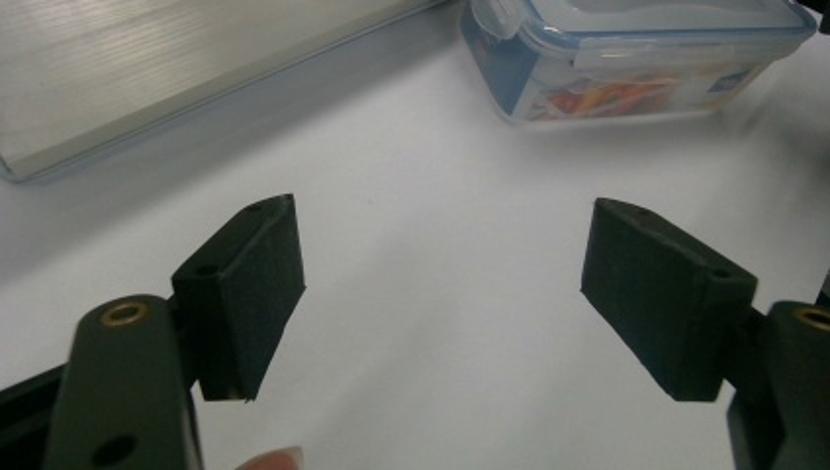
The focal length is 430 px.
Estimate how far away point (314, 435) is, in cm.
15.9
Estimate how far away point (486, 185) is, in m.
0.24
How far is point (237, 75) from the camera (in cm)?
23.6
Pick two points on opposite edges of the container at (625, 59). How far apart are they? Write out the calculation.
Physical span ≈ 18.8 cm
Edge pixels: (474, 64), (772, 64)
Apparent span = 772 - 474 = 298 px
